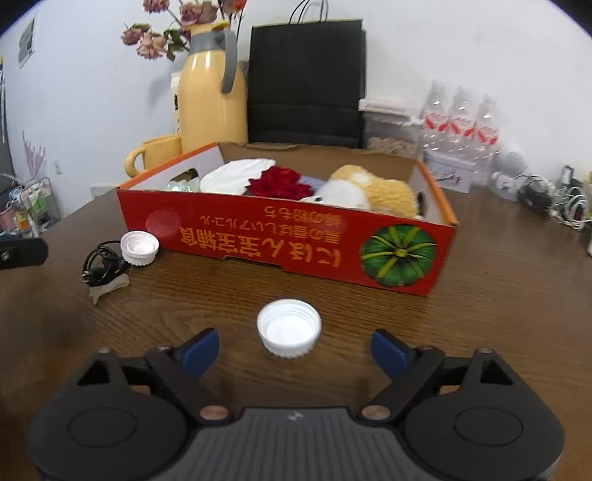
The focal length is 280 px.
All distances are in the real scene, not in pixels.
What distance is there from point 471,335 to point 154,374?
0.710 ft

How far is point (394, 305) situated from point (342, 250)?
6.2 cm

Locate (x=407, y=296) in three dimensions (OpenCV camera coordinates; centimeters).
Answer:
(9.5, 2.6, 22.3)

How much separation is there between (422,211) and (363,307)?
0.464 ft

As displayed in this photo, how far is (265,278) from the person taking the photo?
9.48 inches

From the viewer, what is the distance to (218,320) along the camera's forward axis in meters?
0.199

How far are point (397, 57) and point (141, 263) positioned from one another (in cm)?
65.3

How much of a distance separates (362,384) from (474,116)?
0.621 meters

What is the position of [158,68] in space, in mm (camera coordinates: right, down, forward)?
(-450, -647, 637)

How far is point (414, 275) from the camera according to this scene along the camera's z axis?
209mm

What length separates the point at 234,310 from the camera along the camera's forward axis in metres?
0.208

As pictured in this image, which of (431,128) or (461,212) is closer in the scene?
(461,212)

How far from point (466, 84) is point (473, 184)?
0.244 meters

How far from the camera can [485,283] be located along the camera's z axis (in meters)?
0.237

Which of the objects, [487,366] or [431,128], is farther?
[431,128]

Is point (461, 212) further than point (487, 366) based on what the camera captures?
Yes

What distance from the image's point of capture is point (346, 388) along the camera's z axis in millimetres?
155

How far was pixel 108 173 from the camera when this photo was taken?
3.135 ft

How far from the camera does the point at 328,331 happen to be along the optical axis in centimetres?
19.3

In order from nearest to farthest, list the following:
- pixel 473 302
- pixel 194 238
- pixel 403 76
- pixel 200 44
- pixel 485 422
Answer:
pixel 485 422 → pixel 473 302 → pixel 194 238 → pixel 200 44 → pixel 403 76

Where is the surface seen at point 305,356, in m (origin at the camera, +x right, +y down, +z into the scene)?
(0.005, 0.059, 0.175)

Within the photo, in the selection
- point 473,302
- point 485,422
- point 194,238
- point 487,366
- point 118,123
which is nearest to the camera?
point 485,422

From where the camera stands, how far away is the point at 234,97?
1.424 ft
